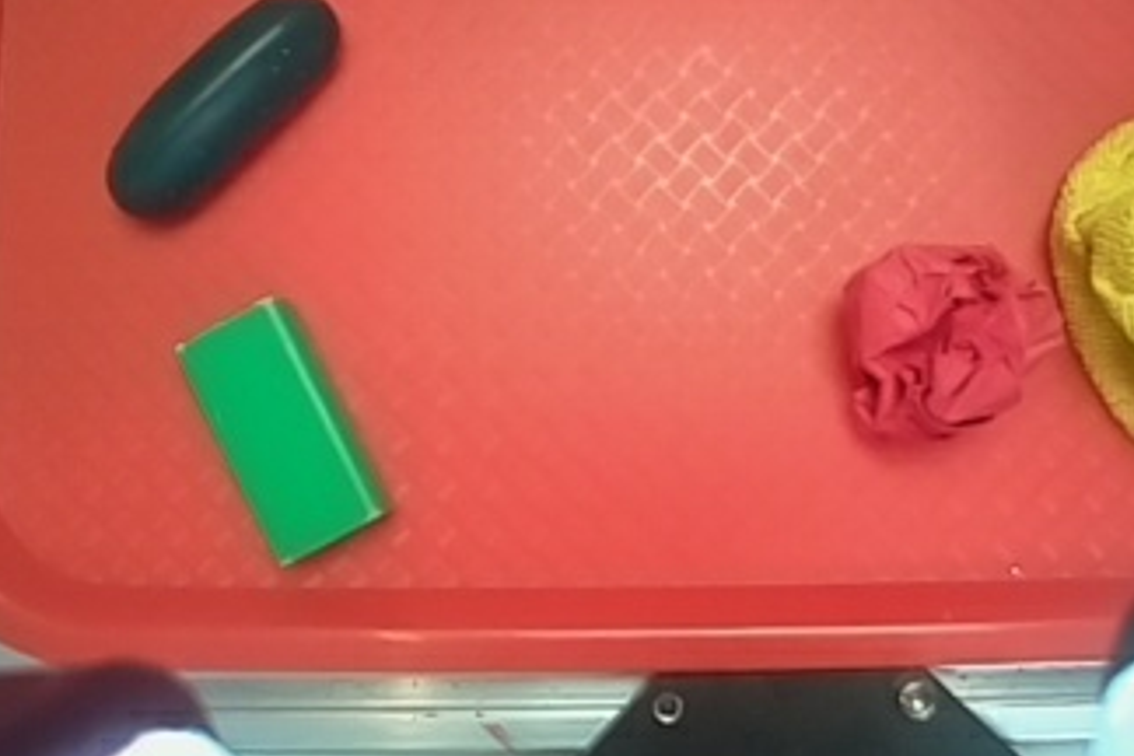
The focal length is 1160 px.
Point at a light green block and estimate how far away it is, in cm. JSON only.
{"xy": [281, 428], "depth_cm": 29.0}
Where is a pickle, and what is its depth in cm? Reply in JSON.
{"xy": [222, 110], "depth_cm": 29.1}
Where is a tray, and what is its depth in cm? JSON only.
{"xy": [677, 596], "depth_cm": 29.0}
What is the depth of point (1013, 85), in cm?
30.3
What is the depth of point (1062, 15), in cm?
30.5
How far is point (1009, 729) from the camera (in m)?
0.290
